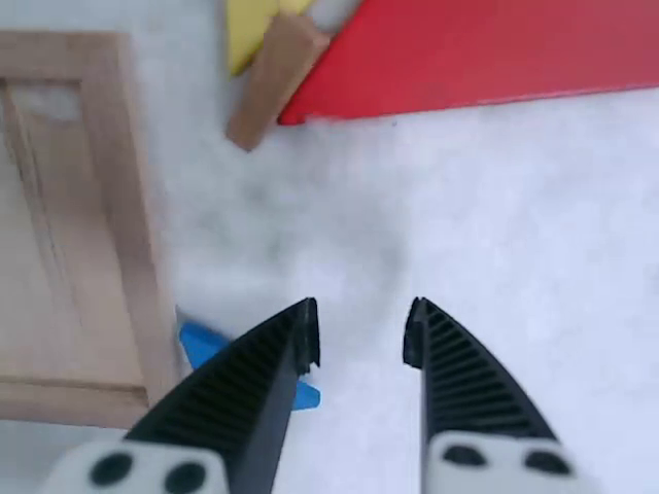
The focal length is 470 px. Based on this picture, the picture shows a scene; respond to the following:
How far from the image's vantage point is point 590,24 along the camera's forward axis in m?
0.096

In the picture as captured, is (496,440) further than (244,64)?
No

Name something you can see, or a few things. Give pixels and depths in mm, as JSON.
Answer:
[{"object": "blue triangle", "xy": [201, 345], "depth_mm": 141}, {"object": "red triangle", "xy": [484, 51], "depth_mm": 100}]

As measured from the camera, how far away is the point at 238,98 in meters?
0.114

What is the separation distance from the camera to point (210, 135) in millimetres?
119

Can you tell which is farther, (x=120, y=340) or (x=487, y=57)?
(x=120, y=340)

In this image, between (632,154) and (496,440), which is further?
(632,154)

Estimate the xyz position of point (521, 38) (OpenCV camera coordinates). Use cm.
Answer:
(4.1, -4.2, 9.8)

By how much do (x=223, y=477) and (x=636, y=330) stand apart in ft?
0.424

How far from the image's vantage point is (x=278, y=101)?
9.5 centimetres

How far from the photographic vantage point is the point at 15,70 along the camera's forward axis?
0.107m

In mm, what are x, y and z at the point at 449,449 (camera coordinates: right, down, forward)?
(20, 34, 75)

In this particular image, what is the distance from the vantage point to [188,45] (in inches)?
4.31

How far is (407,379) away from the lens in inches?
6.04

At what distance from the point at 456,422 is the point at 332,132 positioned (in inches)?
2.82

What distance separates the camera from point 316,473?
0.579 ft

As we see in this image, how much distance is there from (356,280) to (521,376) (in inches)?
2.50

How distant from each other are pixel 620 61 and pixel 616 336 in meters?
0.084
